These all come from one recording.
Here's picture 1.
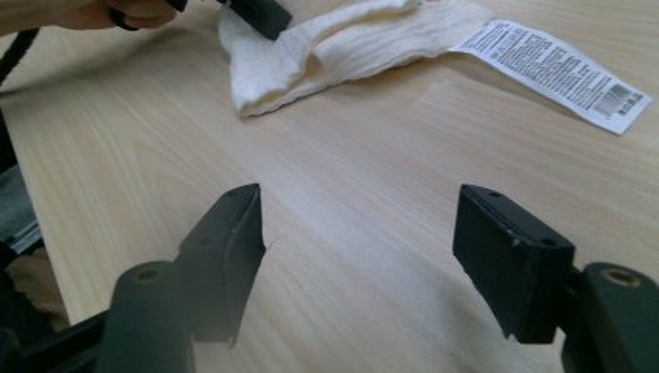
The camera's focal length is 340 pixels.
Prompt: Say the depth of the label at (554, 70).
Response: 17.3 cm

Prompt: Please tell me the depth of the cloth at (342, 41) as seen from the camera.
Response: 19.5 cm

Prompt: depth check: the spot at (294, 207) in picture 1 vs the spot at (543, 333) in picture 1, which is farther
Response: The spot at (294, 207) in picture 1

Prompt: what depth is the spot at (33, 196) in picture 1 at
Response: 21.8 cm

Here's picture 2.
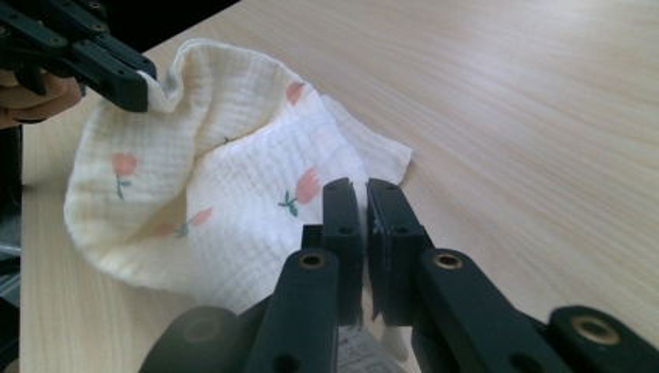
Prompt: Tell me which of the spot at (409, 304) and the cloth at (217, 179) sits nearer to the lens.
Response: The spot at (409, 304)

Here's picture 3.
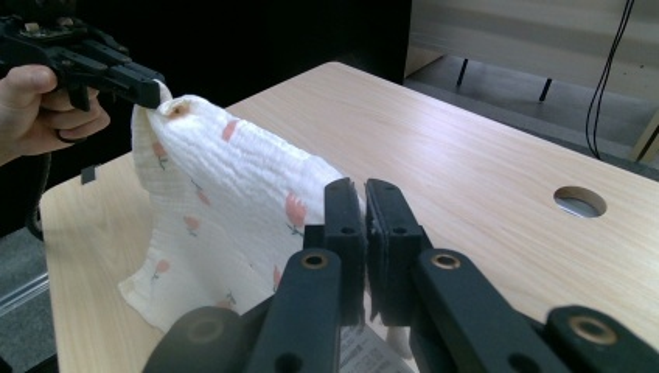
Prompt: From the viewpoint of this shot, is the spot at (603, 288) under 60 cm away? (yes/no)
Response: Yes

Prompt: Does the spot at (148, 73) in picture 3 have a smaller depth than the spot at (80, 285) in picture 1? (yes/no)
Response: No

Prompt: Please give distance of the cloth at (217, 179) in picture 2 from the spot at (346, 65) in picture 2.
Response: 18.8 cm

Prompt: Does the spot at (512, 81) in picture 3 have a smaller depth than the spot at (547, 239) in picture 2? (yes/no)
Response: No

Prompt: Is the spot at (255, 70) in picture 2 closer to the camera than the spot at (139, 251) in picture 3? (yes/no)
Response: Yes

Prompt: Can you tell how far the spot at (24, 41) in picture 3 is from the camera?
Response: 26.0 cm

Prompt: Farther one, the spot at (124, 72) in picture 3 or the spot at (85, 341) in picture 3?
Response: The spot at (85, 341) in picture 3

